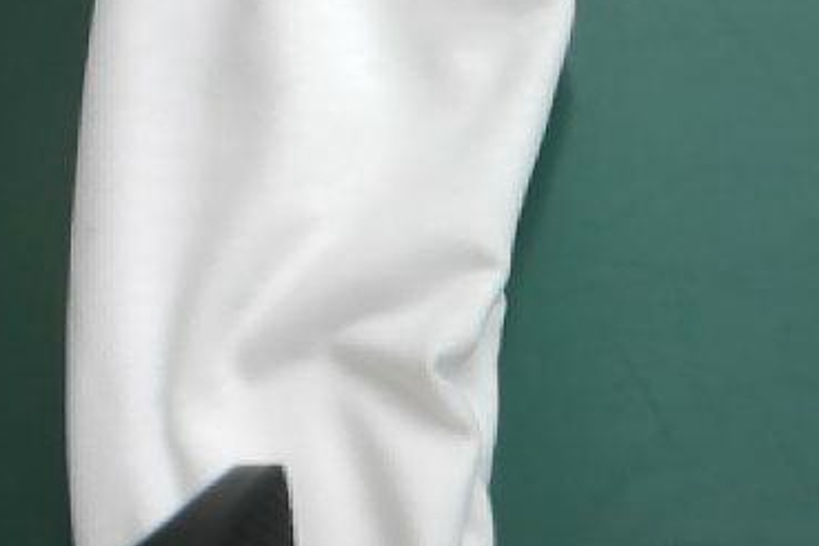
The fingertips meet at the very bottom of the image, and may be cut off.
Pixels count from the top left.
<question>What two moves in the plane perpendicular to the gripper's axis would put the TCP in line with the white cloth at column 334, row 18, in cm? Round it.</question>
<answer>Left: 6 cm / up: 3 cm.</answer>
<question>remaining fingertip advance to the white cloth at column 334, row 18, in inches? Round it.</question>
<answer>6 in.</answer>
